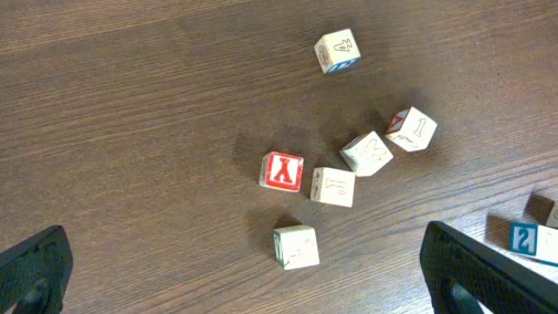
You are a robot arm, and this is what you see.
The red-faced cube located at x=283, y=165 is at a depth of 31.3 centimeters.
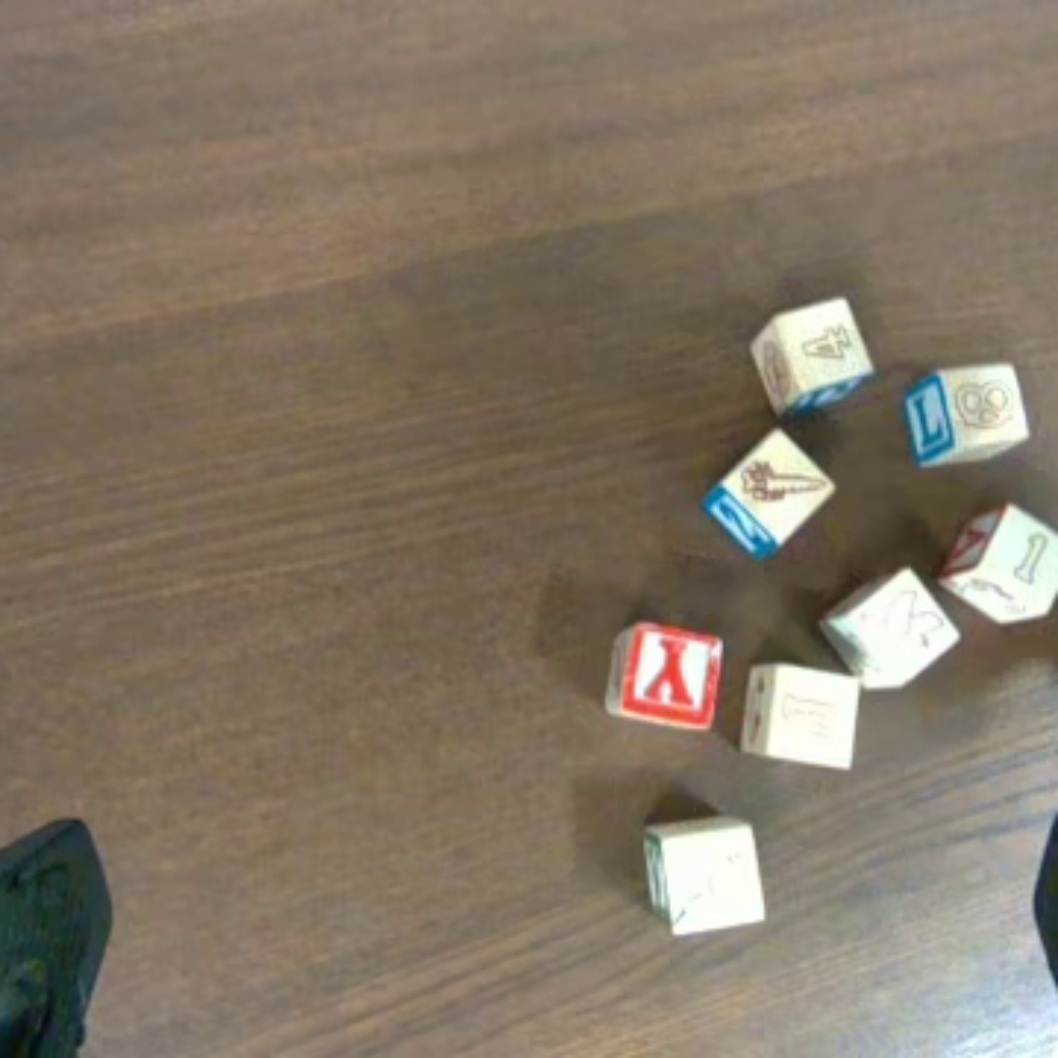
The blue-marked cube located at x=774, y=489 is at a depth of 33.3 centimeters.
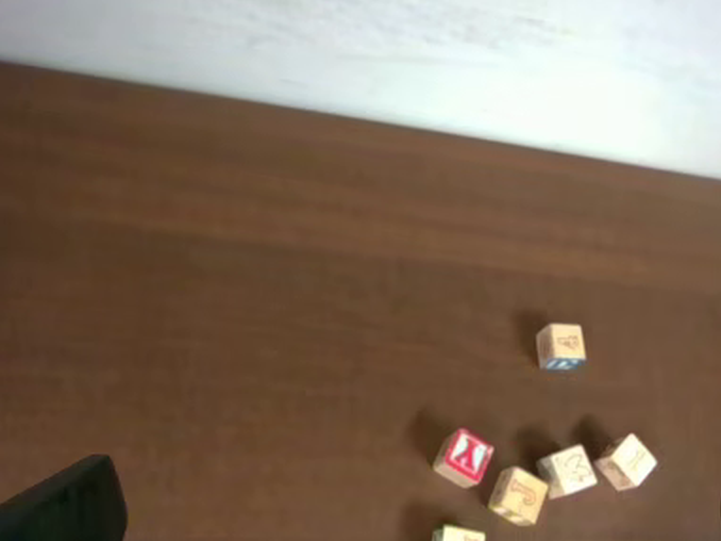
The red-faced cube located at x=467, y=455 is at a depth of 45.0 centimeters.
